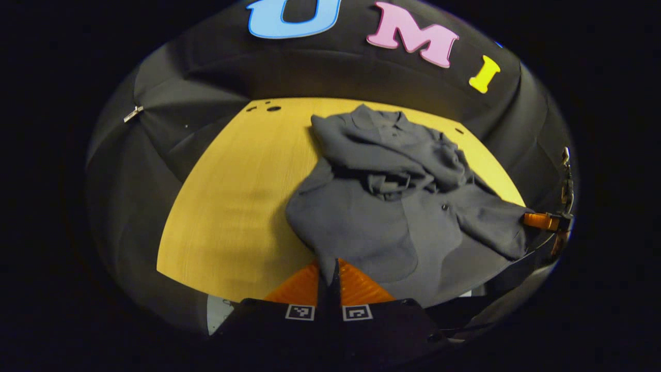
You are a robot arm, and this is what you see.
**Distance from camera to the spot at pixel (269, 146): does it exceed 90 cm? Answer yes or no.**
No.

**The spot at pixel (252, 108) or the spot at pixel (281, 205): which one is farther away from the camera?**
Probably the spot at pixel (252, 108).

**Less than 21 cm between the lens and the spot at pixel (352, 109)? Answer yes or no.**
No.

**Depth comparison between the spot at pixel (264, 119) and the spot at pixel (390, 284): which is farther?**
It would be the spot at pixel (264, 119).

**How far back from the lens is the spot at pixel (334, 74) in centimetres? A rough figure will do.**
Roughly 45 cm from the viewpoint.

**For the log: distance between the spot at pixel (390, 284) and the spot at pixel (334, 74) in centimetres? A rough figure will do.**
Looks like 67 cm.

